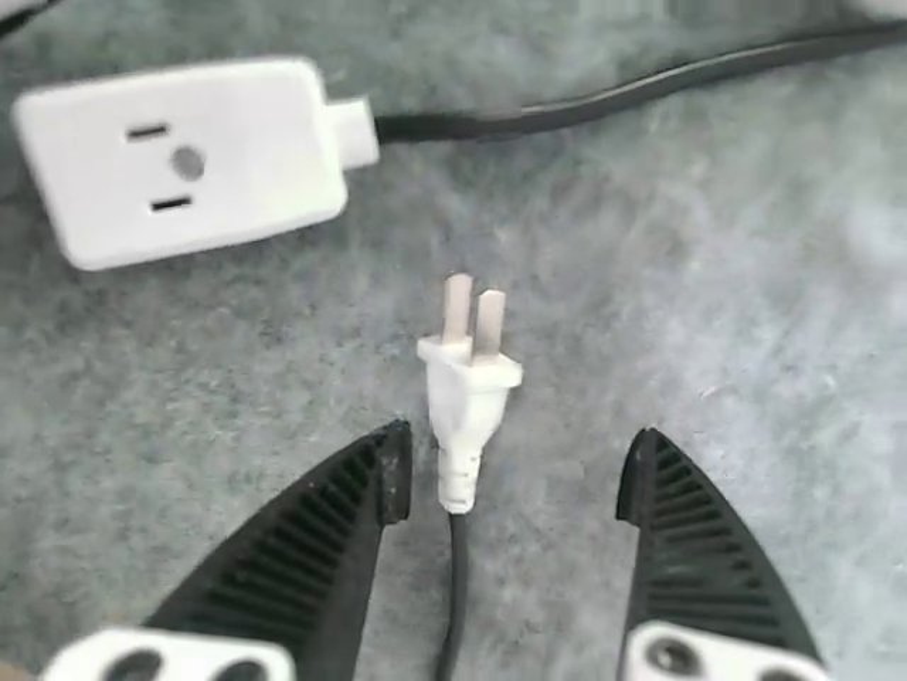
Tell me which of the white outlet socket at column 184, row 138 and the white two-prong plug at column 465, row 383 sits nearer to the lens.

the white outlet socket

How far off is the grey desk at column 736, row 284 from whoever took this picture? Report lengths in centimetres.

15.5 cm

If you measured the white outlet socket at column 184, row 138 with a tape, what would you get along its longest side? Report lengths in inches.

2.2 in

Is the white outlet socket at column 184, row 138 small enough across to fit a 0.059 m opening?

yes

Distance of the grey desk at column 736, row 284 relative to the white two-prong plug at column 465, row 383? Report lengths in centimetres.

7.3 cm

